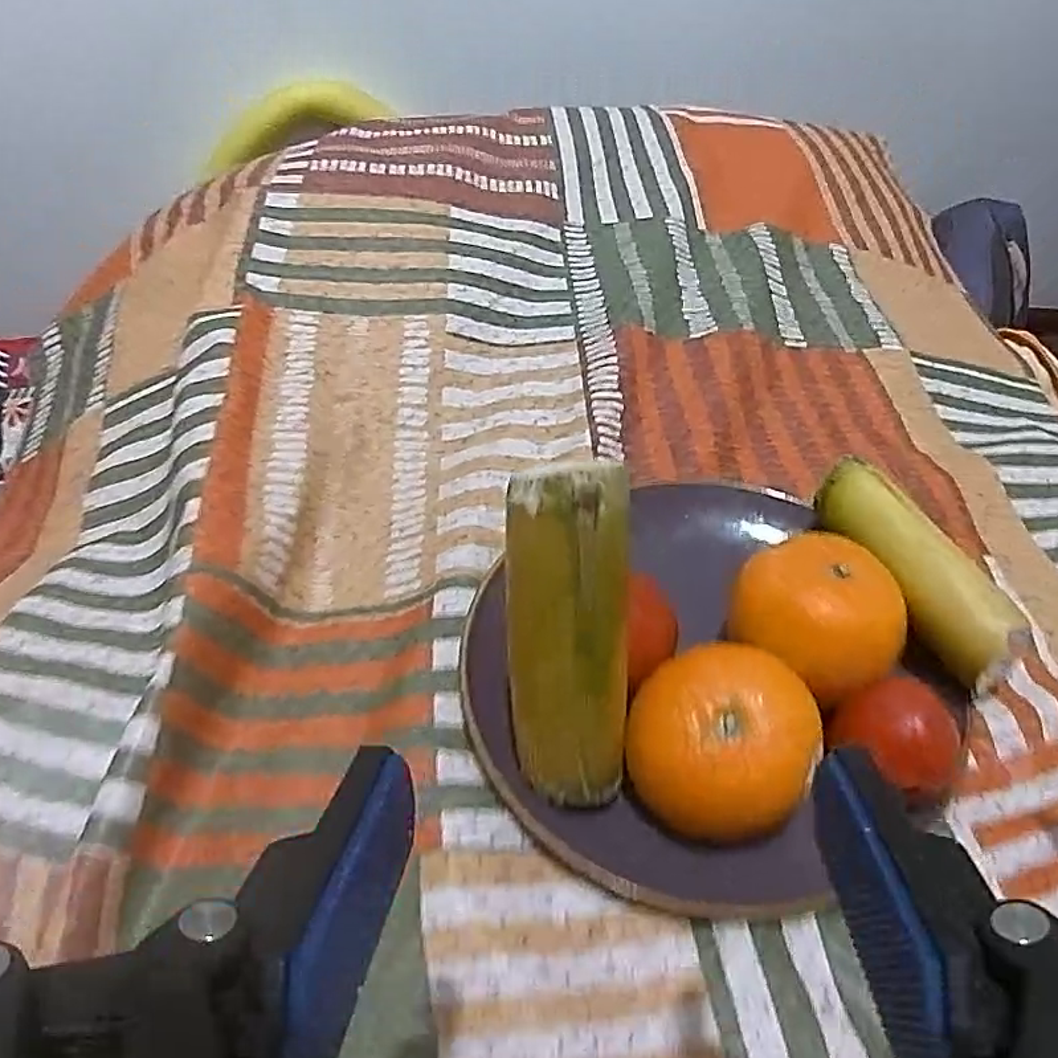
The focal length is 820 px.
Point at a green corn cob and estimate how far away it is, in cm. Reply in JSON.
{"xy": [568, 633], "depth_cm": 22.3}
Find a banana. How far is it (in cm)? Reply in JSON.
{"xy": [920, 568], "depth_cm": 29.8}
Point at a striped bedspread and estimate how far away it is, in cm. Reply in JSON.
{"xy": [350, 440], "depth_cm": 38.5}
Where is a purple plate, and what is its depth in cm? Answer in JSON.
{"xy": [723, 877], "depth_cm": 25.0}
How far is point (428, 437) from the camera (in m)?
0.403
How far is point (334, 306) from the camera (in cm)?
42.6
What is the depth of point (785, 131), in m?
0.656
